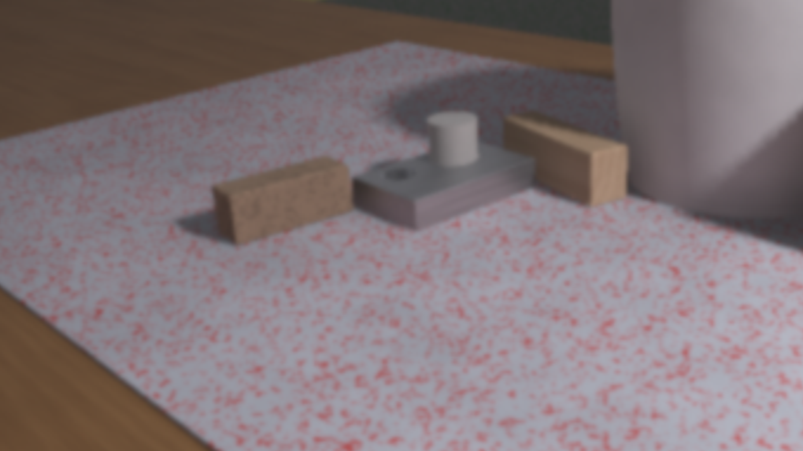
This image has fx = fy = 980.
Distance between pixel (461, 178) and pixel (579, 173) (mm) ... 54 mm
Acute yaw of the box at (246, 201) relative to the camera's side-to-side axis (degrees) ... 34°
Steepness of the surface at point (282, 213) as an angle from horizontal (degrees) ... 90°
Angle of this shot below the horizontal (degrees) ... 22°
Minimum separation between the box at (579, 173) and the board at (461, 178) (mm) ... 5 mm
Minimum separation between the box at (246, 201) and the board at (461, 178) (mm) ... 5 mm
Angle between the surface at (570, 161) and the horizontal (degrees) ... 89°
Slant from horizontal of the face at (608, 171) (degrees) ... 90°
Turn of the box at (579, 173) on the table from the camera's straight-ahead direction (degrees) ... 26°
